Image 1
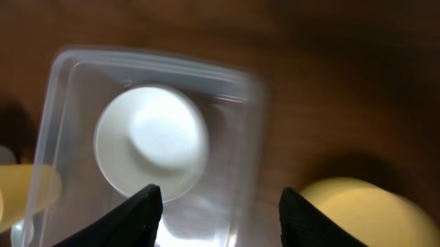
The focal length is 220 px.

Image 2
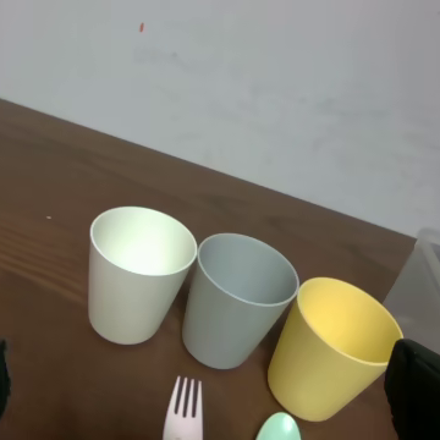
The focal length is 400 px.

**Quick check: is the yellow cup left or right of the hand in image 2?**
right

